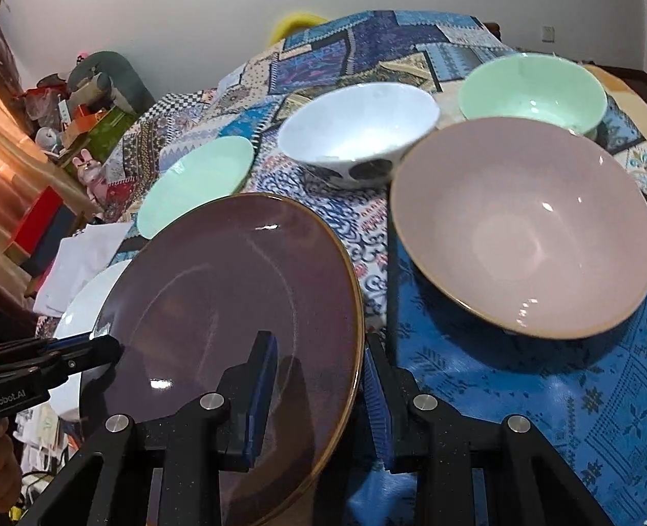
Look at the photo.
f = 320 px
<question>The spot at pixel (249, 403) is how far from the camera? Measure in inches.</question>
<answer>~3.1 inches.</answer>
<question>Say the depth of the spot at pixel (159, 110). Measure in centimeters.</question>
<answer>~84.7 centimeters.</answer>
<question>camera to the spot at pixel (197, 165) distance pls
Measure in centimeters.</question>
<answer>~41.8 centimeters.</answer>
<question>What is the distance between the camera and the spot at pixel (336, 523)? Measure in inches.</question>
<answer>~4.4 inches.</answer>
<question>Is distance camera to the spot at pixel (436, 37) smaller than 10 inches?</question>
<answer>No.</answer>
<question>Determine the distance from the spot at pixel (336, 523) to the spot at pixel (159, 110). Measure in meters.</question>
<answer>~1.102 meters.</answer>
